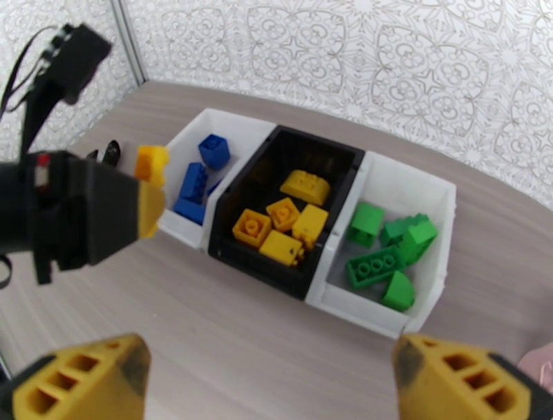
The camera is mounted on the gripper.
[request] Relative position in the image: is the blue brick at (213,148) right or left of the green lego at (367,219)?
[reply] Left.
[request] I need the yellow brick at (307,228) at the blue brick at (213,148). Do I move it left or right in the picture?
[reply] Left.
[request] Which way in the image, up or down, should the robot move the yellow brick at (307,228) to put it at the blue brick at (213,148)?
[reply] Up.
